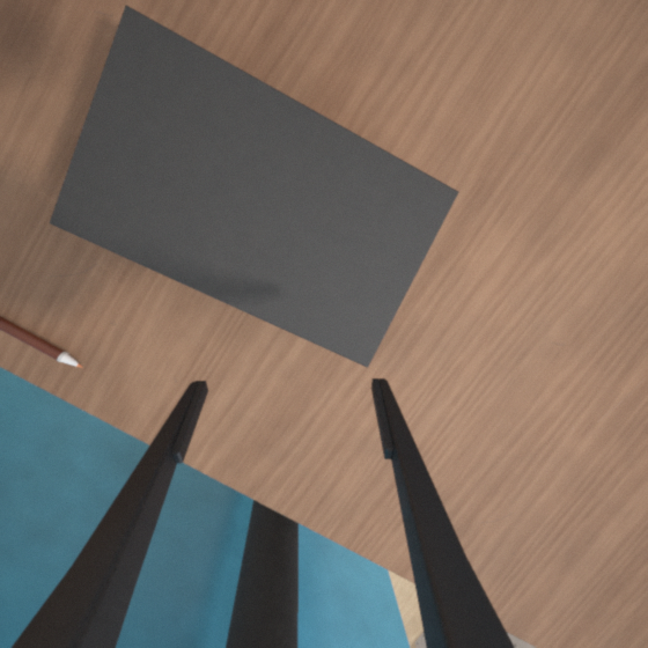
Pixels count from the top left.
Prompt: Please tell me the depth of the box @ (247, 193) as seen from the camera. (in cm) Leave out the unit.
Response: 16.6

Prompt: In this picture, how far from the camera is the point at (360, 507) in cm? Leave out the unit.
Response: 27.2

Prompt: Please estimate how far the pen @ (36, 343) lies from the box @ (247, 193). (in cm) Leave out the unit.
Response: 17.8

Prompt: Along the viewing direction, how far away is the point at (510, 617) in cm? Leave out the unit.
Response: 30.4

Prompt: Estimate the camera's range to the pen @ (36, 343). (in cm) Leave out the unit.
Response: 22.4

